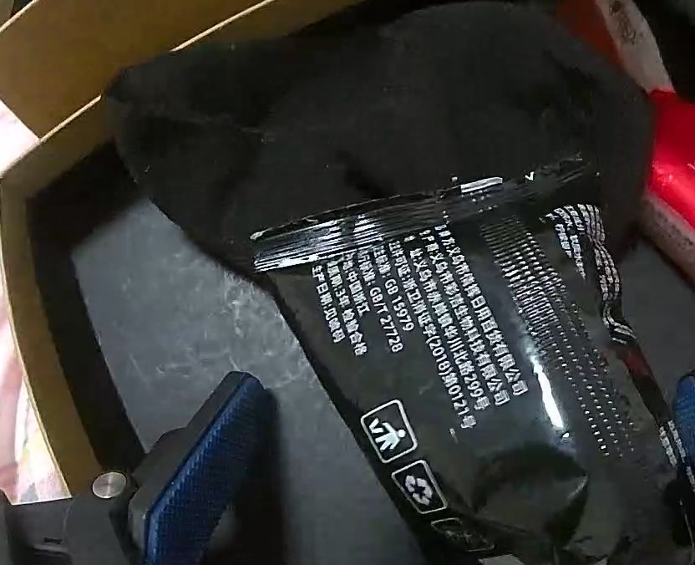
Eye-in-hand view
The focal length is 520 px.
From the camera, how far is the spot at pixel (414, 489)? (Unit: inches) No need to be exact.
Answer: 3 in
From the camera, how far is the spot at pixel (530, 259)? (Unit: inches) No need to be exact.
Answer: 4 in
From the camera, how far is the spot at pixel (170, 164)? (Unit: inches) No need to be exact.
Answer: 5 in
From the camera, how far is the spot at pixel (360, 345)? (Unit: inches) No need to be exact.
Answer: 4 in
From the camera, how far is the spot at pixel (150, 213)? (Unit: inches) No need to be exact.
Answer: 5 in
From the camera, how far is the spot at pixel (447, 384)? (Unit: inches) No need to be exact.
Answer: 3 in
